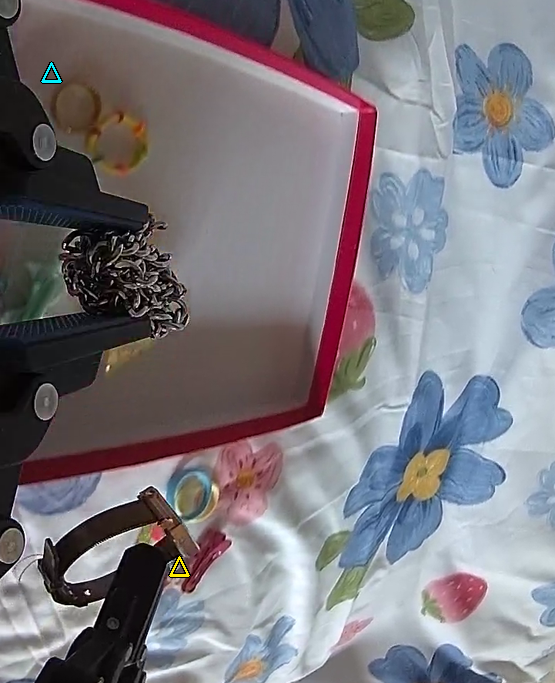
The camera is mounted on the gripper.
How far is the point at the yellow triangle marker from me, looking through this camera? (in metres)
0.321
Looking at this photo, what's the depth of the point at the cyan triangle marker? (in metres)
0.159
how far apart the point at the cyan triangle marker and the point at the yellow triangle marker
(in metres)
0.324
